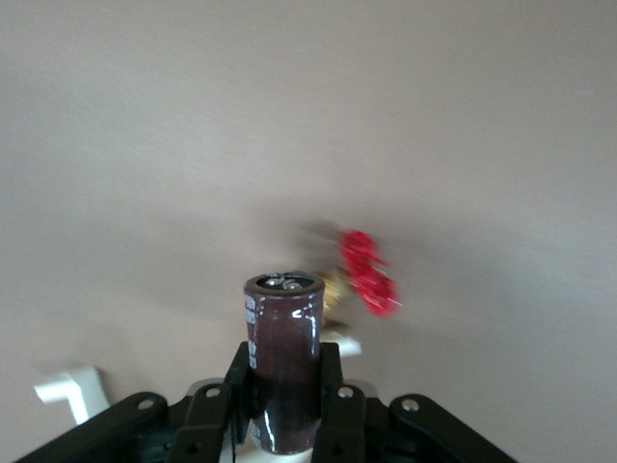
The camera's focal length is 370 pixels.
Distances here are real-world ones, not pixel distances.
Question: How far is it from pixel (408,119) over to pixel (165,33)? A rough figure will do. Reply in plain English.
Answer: Measured point to point, pixel (408,119) and pixel (165,33) are 16 cm apart.

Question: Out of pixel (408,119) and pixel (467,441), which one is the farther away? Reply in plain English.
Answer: Out of pixel (408,119) and pixel (467,441), the one further from the camera is pixel (408,119).

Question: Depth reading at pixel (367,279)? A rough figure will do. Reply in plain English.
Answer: In camera coordinates, pixel (367,279) has a depth of 20 cm.

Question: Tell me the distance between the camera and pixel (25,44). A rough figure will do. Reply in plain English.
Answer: Pixel (25,44) is at a depth of 23 cm.

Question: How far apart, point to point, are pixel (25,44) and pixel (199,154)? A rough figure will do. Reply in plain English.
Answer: Taking depth into account, pixel (25,44) and pixel (199,154) are 12 cm apart.

